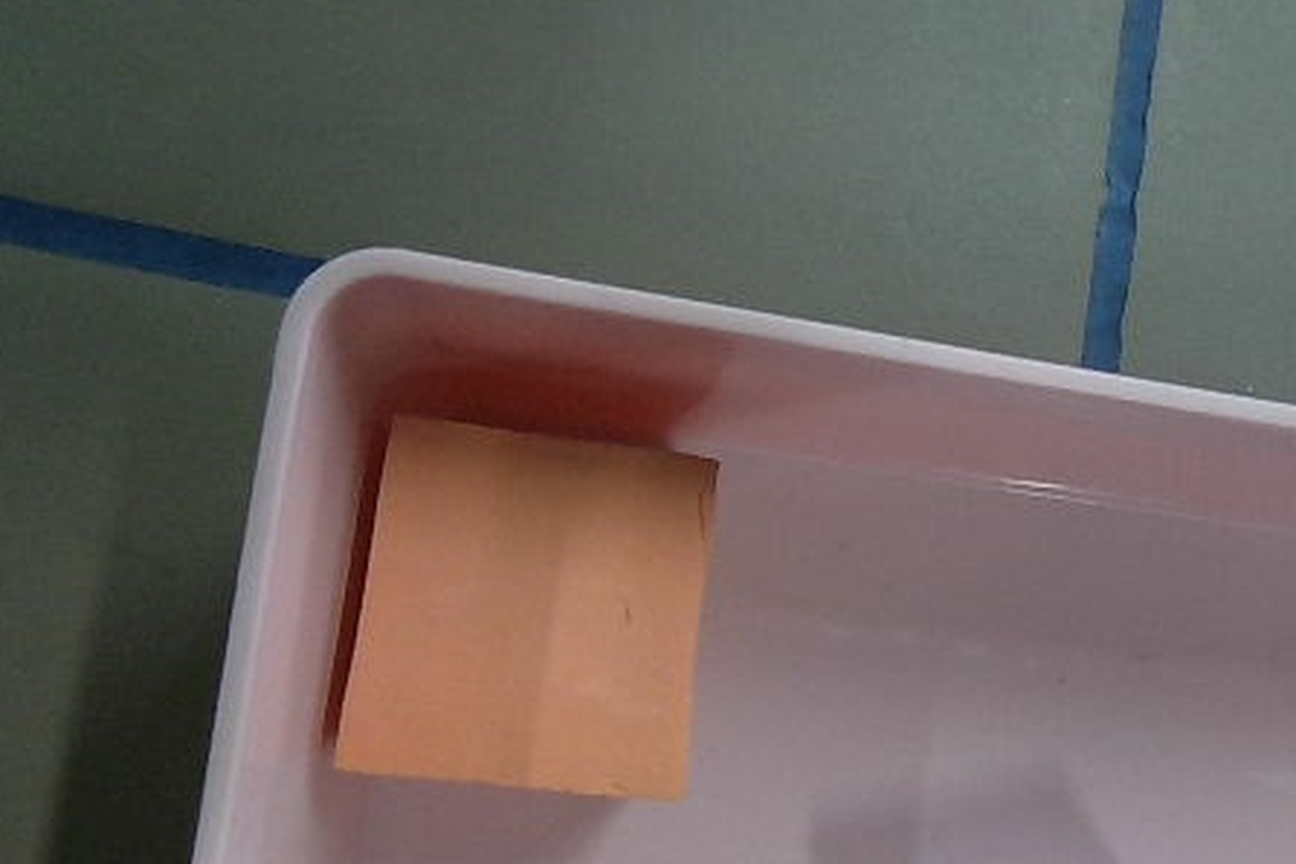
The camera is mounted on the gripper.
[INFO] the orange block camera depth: 9.5 inches
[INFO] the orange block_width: 2.3 inches
